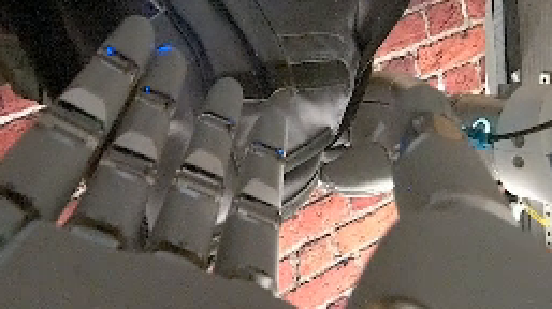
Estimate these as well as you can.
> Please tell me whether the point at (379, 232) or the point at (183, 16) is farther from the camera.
the point at (379, 232)
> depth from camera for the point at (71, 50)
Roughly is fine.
0.25m
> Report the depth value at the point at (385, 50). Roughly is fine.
1.01m
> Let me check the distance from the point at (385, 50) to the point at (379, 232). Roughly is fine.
0.36m
